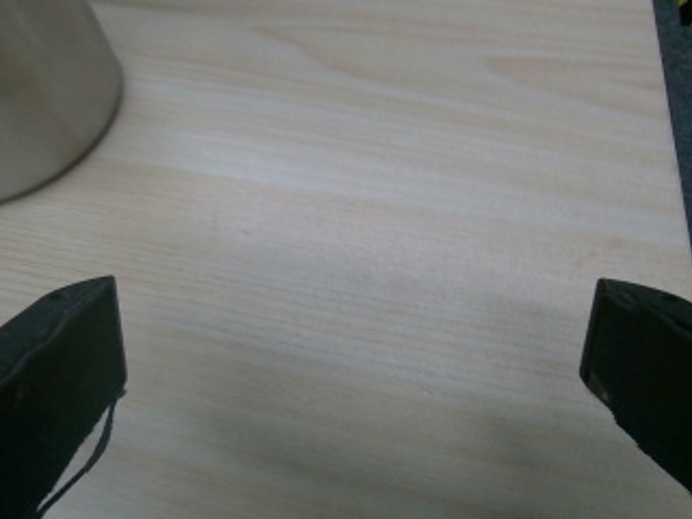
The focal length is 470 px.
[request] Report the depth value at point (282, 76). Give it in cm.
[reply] 16.4
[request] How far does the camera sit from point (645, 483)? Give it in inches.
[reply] 4.3
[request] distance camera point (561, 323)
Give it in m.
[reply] 0.126
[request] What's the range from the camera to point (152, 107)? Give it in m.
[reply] 0.158
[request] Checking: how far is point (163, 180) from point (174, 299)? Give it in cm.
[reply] 4.1
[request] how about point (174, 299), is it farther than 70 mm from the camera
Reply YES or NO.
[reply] YES
